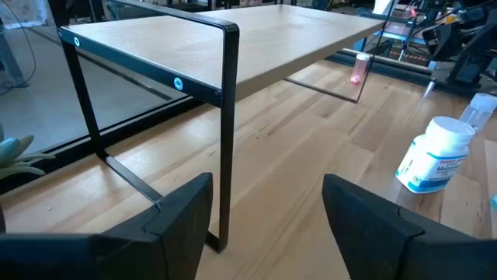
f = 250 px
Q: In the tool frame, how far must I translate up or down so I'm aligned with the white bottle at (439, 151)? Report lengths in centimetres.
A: Down 4.1 cm
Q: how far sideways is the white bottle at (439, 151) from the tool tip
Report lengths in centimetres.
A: Right 18.4 cm
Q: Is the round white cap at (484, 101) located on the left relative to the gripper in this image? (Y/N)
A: N
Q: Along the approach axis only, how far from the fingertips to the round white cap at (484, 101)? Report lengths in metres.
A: 0.116 m
